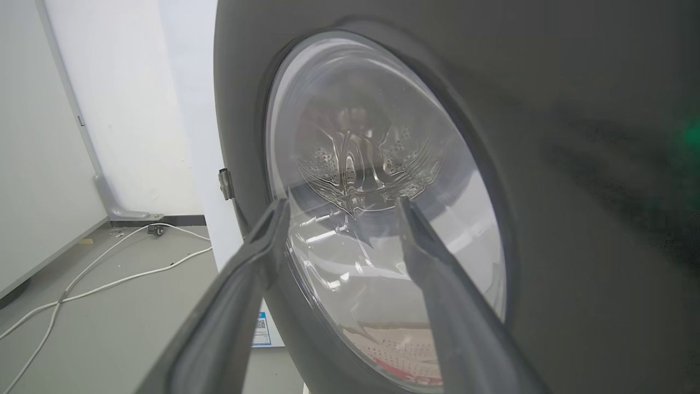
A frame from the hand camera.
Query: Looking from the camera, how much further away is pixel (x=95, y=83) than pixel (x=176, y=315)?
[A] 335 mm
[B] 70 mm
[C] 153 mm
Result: C
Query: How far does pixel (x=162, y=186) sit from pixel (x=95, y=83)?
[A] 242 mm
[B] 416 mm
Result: B
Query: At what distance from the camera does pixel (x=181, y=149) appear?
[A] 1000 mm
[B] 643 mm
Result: A
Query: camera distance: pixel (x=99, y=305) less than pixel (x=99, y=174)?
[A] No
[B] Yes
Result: B
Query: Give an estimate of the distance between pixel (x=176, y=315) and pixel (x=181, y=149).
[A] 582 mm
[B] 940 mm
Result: A
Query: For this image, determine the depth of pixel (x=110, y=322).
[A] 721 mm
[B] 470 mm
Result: A
